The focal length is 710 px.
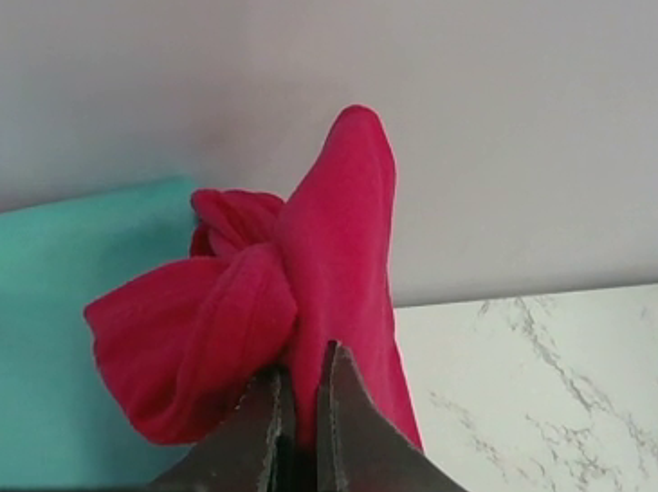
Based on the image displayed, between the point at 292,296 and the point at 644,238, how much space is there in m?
0.492

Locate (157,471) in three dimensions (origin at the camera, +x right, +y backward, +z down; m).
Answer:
(-0.073, -0.293, 0.095)

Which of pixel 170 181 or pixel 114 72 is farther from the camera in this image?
pixel 170 181

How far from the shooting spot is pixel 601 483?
0.520 meters

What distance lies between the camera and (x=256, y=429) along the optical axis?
0.317 ft

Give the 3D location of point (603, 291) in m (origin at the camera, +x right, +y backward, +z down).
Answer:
(0.237, -0.612, 0.039)

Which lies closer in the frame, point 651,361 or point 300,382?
point 300,382

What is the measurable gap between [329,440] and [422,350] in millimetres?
457

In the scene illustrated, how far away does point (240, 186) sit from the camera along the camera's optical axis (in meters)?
0.375

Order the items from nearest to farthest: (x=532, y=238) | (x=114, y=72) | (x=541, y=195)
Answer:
(x=114, y=72)
(x=541, y=195)
(x=532, y=238)

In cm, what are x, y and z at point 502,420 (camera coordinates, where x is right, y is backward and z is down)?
(13.0, -52.6, 13.1)

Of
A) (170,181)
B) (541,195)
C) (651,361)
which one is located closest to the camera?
(170,181)

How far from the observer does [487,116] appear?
36.8 centimetres

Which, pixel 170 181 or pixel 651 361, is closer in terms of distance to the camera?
pixel 170 181

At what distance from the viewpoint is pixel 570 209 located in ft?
1.597

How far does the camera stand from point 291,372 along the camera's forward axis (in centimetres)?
12.6

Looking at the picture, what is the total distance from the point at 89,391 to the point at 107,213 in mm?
87

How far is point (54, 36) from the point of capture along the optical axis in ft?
0.859

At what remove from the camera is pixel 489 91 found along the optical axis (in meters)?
0.350

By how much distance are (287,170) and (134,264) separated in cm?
9.3

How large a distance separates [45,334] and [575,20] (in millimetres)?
273

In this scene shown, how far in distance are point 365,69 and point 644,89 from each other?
163 mm

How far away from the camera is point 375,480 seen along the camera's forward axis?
0.260ft
